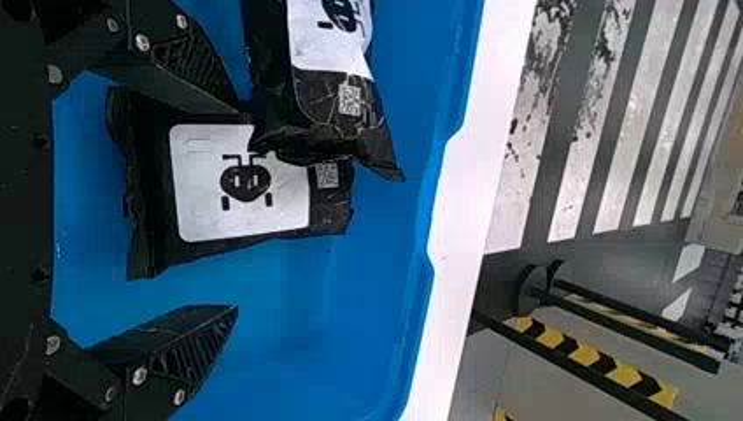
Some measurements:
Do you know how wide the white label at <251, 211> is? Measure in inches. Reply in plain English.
A gripper closing on the white label at <251, 211> needs an opening of about 2.6 inches.
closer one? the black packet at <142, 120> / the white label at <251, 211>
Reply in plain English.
When the black packet at <142, 120> and the white label at <251, 211> are compared by distance to the camera, the closer is the black packet.
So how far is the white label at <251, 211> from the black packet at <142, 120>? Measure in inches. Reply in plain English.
The 3D distance between the white label at <251, 211> and the black packet at <142, 120> comes to 2.6 inches.
